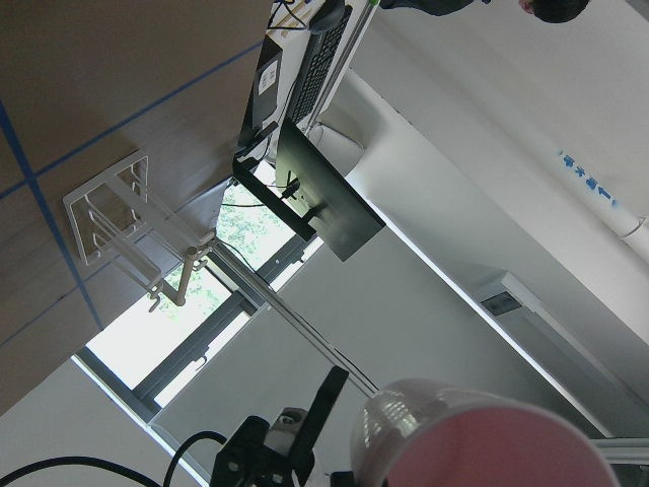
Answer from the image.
Where along the depth axis is pixel x=574, y=272, counting from the camera? (in meters) Format: JSON -> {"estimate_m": 2.27}
Can you measure pixel x=392, y=395 to pixel x=480, y=213? (in meters) Format: JSON -> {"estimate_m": 2.25}
What's the depth of pixel x=283, y=188 in this frame? (in meters) Format: JSON -> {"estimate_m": 1.33}
how far away is pixel x=368, y=466 from the camera in this shot
(in meters) Format: JSON -> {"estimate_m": 0.23}
Is distance camera to pixel x=484, y=179 smaller than 1 m? Format: JSON -> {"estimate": false}
Guess how far pixel x=583, y=203 is from the lens. (in meters) Format: JSON -> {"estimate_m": 2.38}
In terms of distance to the camera, which is greater: pixel x=480, y=213 or pixel x=392, y=395? Format: JSON -> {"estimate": "pixel x=480, y=213"}
